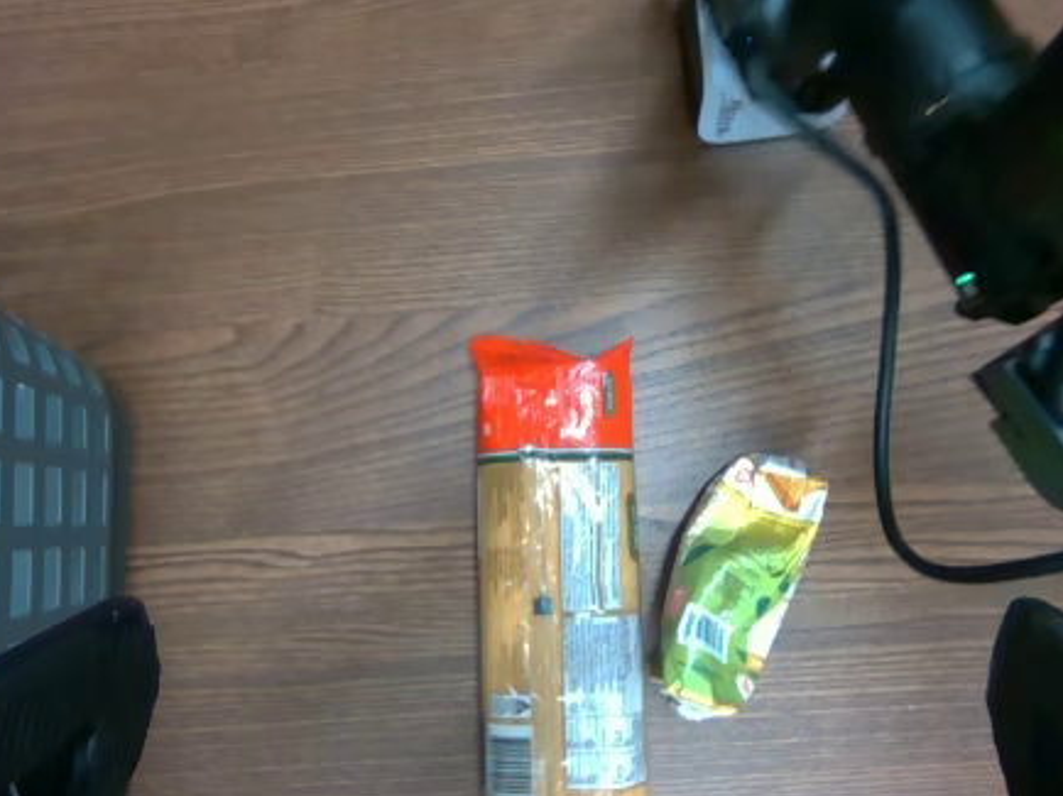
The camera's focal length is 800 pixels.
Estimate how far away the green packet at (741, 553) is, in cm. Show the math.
Real span: about 13.6 cm
Edges: (681, 713), (778, 456)
Span in the image = sqrt((778 - 681)^2 + (713 - 456)^2) = 275 px
Distance = focal length * real span / span in the image = 800 * 13.6 / 275 = 39.6 cm
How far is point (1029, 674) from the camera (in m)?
0.080
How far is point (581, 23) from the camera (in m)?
0.504
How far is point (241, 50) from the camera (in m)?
0.505
